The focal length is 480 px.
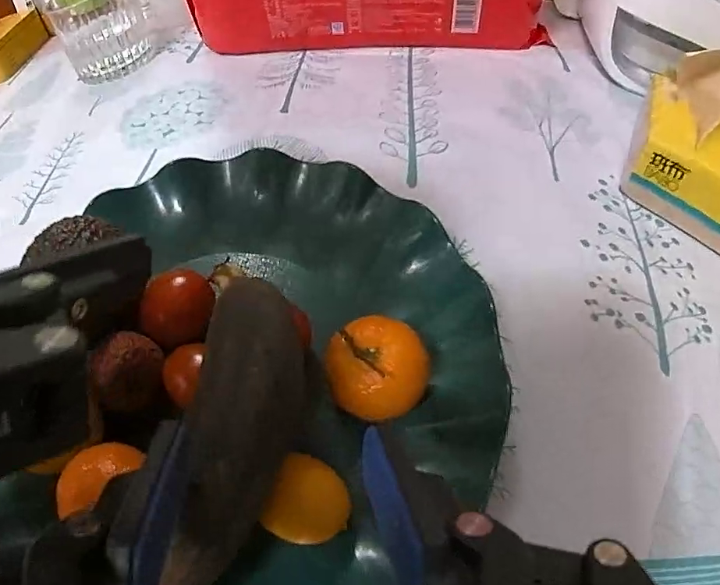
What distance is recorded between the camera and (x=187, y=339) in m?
0.185

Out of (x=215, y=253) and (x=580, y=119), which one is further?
(x=580, y=119)

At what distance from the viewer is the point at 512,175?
0.267m

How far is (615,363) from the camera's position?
8.00 inches

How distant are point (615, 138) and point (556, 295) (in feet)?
0.500

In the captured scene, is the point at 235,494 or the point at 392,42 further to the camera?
the point at 392,42

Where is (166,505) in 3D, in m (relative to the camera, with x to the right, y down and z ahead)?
(-0.037, 0.042, 0.081)

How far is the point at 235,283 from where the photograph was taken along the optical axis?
0.543 feet

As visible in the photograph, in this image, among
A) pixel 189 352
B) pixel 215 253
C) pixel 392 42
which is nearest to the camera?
pixel 189 352

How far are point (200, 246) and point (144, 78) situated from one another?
0.215 metres

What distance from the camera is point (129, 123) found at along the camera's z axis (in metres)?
0.308

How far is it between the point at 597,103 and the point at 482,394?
0.866 ft

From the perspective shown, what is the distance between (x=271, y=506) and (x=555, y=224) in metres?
0.203

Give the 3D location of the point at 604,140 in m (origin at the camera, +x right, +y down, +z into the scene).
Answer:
(0.173, -0.104, 0.287)

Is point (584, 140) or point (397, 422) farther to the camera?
point (584, 140)

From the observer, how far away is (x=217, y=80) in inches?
13.02

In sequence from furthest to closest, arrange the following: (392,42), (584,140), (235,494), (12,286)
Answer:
1. (392,42)
2. (584,140)
3. (235,494)
4. (12,286)

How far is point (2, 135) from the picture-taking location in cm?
32.0

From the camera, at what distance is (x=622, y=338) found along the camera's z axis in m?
0.211

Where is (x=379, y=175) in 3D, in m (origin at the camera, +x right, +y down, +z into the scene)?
(0.012, -0.067, 0.267)

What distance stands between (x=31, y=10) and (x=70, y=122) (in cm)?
25.8

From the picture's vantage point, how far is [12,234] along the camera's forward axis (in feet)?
0.831

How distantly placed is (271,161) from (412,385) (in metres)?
0.137
